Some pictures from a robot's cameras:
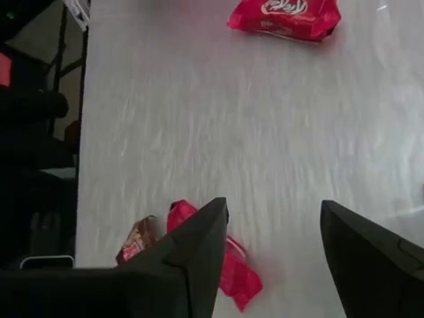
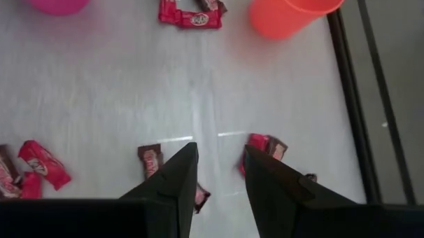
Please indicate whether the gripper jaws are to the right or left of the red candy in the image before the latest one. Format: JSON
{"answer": "left"}
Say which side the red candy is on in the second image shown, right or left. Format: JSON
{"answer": "left"}
